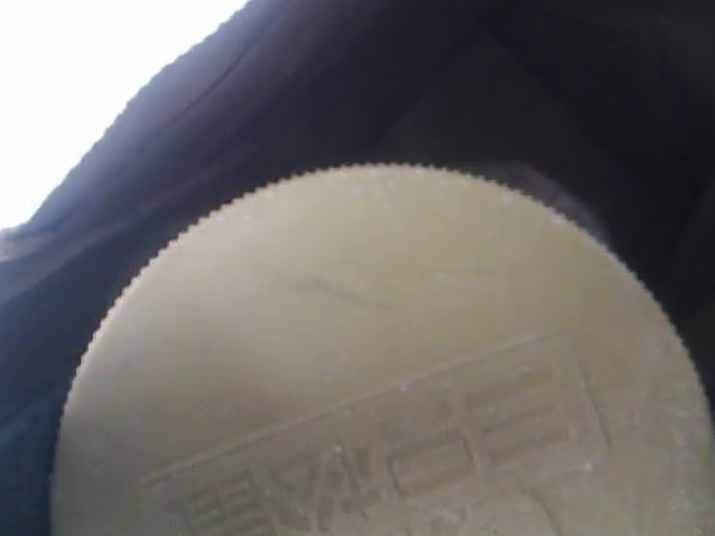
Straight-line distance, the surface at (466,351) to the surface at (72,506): 55 millimetres.
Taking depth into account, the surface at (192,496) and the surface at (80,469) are 15 millimetres apart.
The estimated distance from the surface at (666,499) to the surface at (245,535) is 54 millimetres.
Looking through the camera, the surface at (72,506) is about 100 millimetres away.
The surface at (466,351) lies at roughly 98 millimetres from the camera.
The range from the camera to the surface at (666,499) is 96 millimetres.
